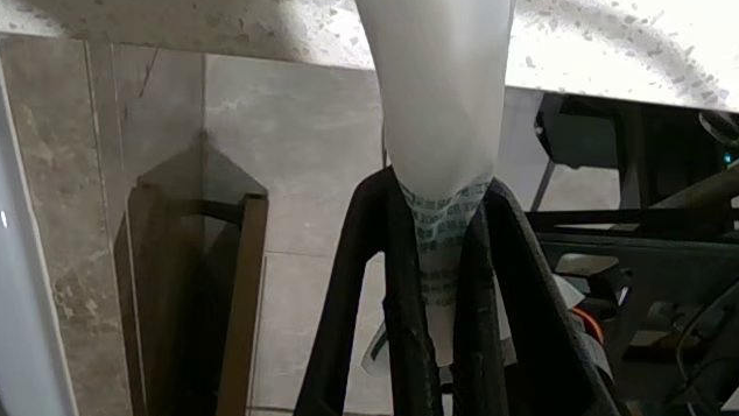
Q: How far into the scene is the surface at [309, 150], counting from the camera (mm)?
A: Its depth is about 1305 mm.
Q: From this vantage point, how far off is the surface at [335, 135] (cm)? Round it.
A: Roughly 130 cm from the viewpoint.
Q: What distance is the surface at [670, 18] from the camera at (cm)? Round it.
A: I'd estimate 24 cm.
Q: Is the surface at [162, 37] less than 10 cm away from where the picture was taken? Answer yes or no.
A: no
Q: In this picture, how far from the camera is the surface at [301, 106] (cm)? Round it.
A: Roughly 124 cm from the viewpoint.
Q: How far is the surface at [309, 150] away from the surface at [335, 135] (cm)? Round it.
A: Looks like 5 cm.
